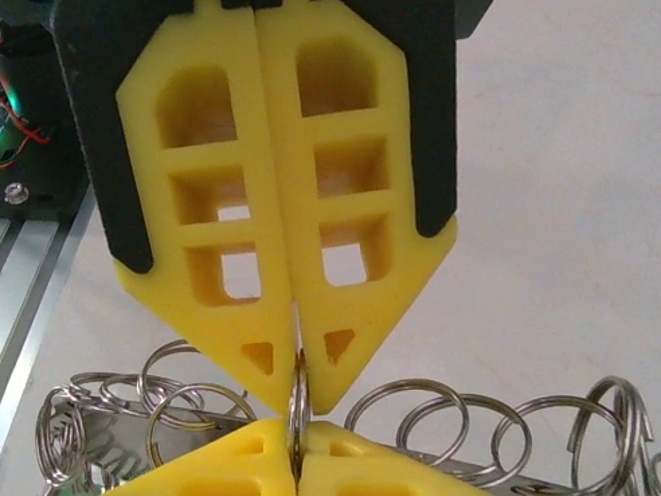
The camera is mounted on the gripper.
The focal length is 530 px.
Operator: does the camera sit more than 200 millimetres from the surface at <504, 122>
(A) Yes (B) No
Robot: (A)
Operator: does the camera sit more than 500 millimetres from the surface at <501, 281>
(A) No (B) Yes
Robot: (A)
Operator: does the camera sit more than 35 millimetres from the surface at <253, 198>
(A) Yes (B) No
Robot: (A)
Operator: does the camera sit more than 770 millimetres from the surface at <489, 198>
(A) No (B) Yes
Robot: (A)
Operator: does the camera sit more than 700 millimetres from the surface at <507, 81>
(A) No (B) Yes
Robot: (A)
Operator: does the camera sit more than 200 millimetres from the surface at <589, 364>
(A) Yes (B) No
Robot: (A)
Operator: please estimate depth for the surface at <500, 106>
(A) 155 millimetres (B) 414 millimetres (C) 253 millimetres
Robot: (B)
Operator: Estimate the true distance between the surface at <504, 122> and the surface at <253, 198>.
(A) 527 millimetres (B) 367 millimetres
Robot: (B)
